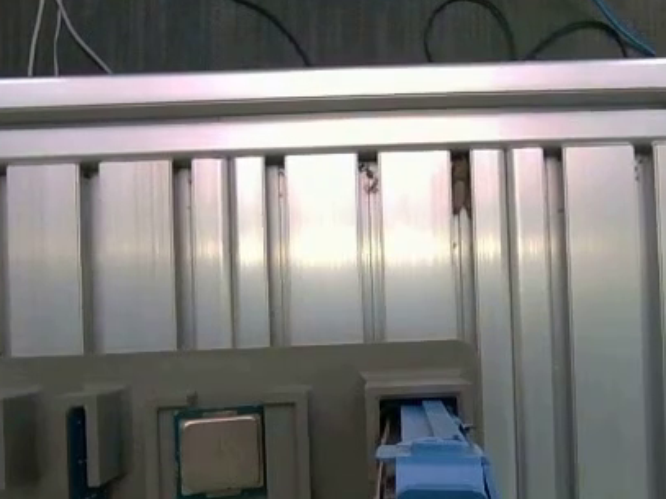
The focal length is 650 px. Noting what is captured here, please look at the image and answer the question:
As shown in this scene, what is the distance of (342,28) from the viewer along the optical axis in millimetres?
1178

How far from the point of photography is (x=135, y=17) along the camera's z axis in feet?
3.97

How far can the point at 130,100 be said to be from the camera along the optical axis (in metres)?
0.29

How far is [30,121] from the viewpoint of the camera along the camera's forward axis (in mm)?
304

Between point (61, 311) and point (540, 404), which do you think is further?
point (61, 311)

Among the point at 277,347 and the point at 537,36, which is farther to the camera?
the point at 537,36

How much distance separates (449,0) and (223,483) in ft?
3.56

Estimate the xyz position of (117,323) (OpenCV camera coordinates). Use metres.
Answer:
(-0.092, 0.032, 0.285)

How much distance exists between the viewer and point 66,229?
29.2 centimetres

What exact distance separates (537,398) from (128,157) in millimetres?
205

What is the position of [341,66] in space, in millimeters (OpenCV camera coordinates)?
(17, -317, 1172)

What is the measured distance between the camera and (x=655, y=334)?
0.27m

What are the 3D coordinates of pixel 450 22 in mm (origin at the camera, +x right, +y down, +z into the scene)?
(209, -397, 1165)

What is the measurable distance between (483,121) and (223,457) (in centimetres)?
17.7

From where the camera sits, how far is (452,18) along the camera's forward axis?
1166mm

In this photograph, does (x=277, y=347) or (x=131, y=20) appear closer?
(x=277, y=347)

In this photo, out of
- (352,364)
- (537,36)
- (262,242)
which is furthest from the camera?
(537,36)

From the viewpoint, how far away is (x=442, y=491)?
0.395 feet

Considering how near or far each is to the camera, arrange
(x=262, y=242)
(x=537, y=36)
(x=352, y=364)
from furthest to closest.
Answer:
(x=537, y=36) > (x=262, y=242) > (x=352, y=364)

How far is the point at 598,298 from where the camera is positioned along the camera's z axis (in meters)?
0.27

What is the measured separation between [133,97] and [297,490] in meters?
0.18

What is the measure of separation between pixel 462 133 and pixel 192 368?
151 mm

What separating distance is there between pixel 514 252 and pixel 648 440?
0.10 meters
